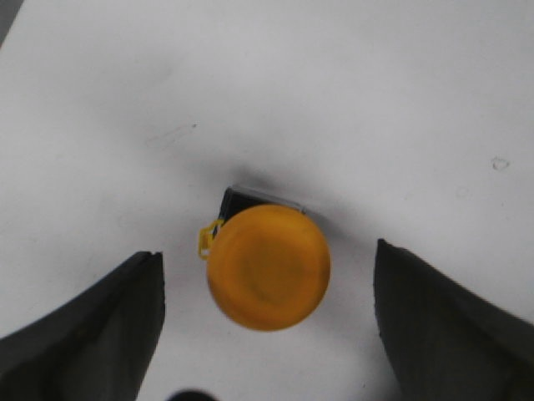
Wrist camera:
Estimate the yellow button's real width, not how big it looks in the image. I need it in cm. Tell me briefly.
Maybe 3.8 centimeters.
